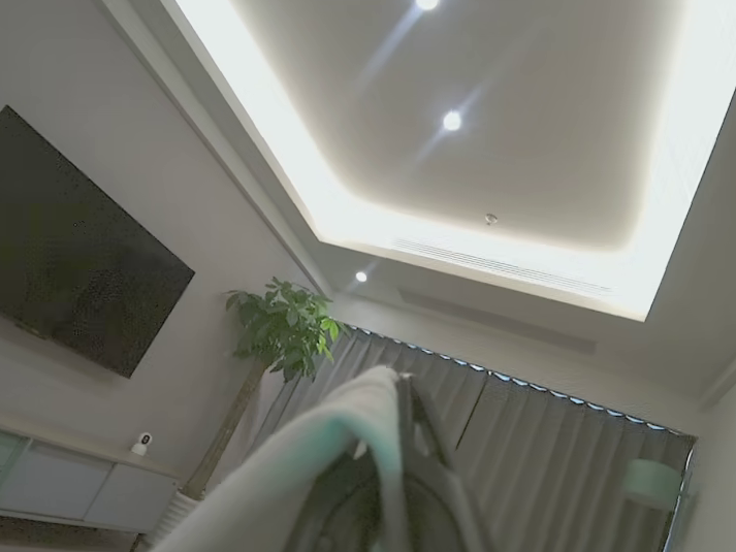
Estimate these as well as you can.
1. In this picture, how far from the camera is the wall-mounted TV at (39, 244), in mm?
2305 mm.
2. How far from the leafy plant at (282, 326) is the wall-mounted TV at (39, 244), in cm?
152.7 cm.
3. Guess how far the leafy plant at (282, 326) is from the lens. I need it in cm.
347.4 cm.
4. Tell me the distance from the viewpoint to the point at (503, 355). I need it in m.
3.832 m.
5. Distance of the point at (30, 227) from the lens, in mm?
2259 mm.
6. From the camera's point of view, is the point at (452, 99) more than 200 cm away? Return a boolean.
True
